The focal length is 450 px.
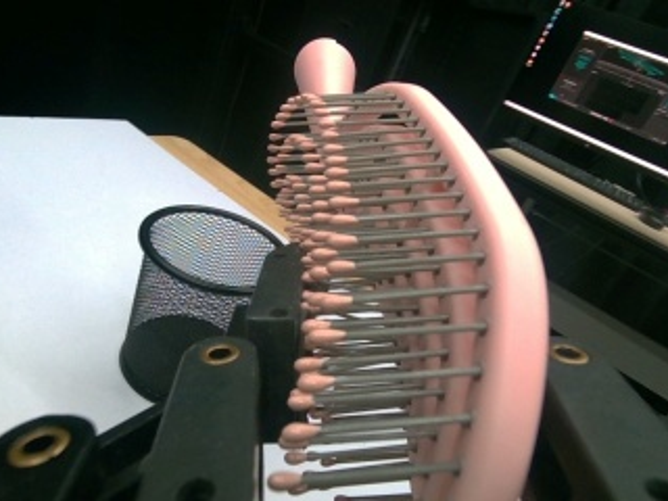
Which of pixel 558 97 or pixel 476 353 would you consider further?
pixel 558 97

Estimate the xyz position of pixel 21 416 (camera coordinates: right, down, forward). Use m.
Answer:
(-0.166, 0.089, 0.236)

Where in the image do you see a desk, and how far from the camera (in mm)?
(616, 220), 1030 mm

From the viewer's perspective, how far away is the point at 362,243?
0.08 meters

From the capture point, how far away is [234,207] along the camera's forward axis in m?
0.53

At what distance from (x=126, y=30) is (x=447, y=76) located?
1106 mm

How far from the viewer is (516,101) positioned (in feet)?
5.05

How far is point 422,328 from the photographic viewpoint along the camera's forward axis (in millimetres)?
70

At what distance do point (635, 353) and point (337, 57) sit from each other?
173.9cm

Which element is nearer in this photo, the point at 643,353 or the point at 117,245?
the point at 117,245

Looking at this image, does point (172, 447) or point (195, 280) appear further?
point (195, 280)

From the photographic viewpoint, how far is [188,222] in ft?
0.94

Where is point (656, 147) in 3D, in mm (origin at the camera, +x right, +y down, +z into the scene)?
(962, -308, 1361)

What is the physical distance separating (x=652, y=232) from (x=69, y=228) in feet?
3.95

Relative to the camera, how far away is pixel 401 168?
0.09 meters

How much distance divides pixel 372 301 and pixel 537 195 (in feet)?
3.58

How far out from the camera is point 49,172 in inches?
17.43

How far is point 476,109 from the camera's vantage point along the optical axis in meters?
1.59
